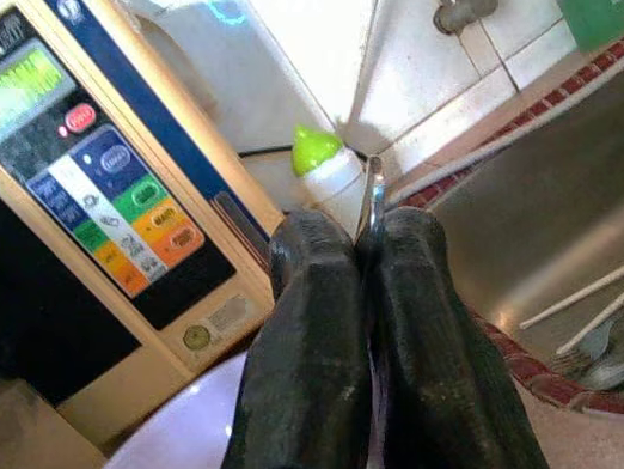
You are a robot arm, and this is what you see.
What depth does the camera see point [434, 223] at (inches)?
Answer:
Its depth is about 3.8 inches.
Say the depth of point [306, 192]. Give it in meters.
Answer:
The camera is 0.411 meters from point [306, 192].
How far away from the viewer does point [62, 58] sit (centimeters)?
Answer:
29.8 centimeters.
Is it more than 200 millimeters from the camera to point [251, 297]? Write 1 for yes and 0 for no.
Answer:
1
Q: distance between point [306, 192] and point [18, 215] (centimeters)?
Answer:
They're about 21.1 centimeters apart.
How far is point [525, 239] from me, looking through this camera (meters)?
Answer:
Maybe 0.435 meters.
